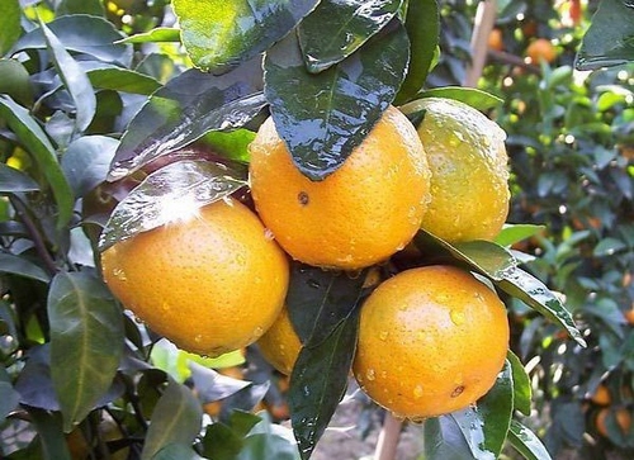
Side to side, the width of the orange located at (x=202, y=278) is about 2.9 inches.
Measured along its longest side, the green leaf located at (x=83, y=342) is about 2.7 inches.
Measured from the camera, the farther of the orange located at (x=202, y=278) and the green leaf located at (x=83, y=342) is the green leaf.
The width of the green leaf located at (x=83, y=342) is 1.3 inches.
